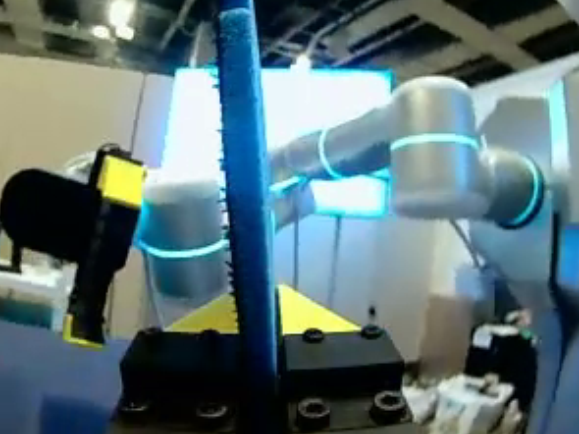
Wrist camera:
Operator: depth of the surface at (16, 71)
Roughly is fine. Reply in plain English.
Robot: The surface at (16, 71) lies at roughly 2.0 m from the camera.
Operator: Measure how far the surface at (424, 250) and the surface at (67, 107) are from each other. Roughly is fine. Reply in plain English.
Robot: A string stretched from the surface at (424, 250) to the surface at (67, 107) would measure 2.7 m.
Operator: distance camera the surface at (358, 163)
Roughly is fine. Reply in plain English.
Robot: The distance from the camera to the surface at (358, 163) comes out to 0.6 m.
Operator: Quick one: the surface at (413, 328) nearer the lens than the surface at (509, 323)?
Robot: no
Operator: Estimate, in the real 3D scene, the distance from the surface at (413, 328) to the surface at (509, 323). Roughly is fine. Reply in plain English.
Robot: In the real scene, the surface at (413, 328) and the surface at (509, 323) are separated by 0.8 m, point to point.
